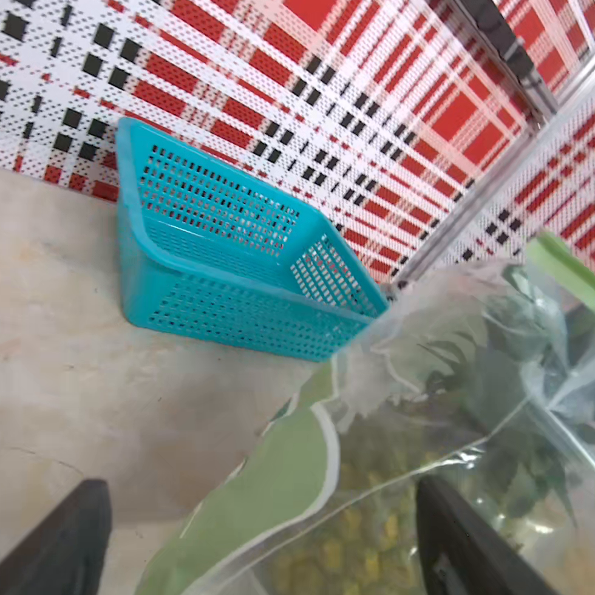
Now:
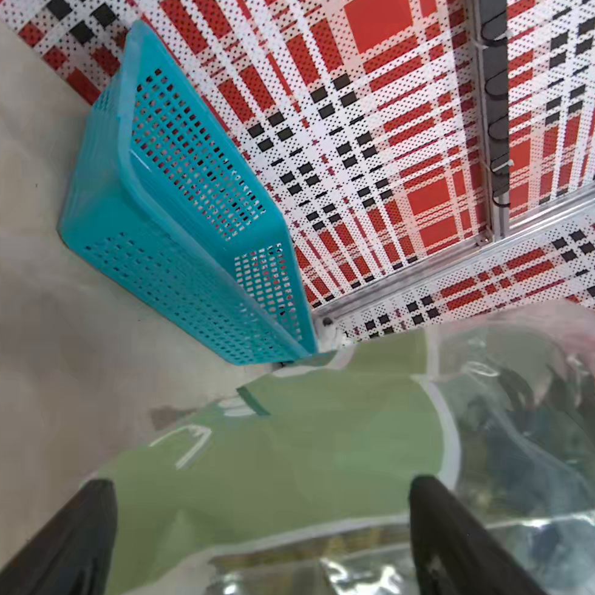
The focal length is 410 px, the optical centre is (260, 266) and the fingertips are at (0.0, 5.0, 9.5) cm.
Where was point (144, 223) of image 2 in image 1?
[182, 278]
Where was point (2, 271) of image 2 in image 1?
[93, 366]
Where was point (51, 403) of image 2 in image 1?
[164, 456]
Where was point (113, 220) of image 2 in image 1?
[159, 287]
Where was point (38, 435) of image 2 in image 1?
[162, 484]
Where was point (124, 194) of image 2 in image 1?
[155, 264]
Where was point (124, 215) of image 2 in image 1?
[164, 279]
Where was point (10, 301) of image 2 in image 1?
[106, 387]
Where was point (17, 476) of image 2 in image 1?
[156, 522]
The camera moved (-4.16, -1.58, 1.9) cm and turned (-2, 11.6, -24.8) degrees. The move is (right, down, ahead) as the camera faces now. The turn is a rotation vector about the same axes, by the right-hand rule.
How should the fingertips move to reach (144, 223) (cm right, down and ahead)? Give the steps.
Match in image 1: (182, 278)
Lens distortion: small
Corrected for the turn = (182, 278) rotated by (2, -11.6, 24.8) degrees = (99, 210)
Shift in x = 99 - 144 = -45 px
Pixels from centre = 99 - 260 = -161 px
Depth = (focal length * move right - pixels from centre * move ahead) / shift = (410 * (-4.16) - (-161) * 1.9) / (-45) = (-1705.6 - (-305.9)) / (-45) = -1399.7 / (-45) = 31.1 cm
Right of the camera ≈ -8.8 cm
Down from the camera ≈ -3.1 cm
From the fingertips = (right, down, depth) - fingertips = (-8.8, -3.1, 31.1) - (0.0, 5.0, 9.5) = (-8.8, -8.1, 21.6) cm
If I closed now, would that point be between the fingertips? no
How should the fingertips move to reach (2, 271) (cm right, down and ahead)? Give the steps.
Match in image 1: (93, 366)
Lens distortion: small
Corrected for the turn = (93, 366) rotated by (2, -11.6, 24.8) degrees = (-39, 255)
Shift in x = -39 - 2 = -41 px
Pixels from centre = -39 - 260 = -299 px
Depth = (focal length * move right - pixels from centre * move ahead) / shift = (410 * (-4.16) - (-299) * 1.9) / (-41) = (-1705.6 - (-568.1)) / (-41) = -1137.5 / (-41) = 27.7 cm
Right of the camera = (x - centre x) * depth / focal length = (2 - 260) * 27.7 / 410 = -17.4 cm
Down from the camera = (y - centre y) * depth / focal length = (271 - 266) * 27.7 / 410 = 0.3 cm
From the fingertips = (right, down, depth) - fingertips = (-17.4, 0.3, 27.7) - (0.0, 5.0, 9.5) = (-17.4, -4.7, 18.2) cm
If I closed now, would that point be between the fingertips? no
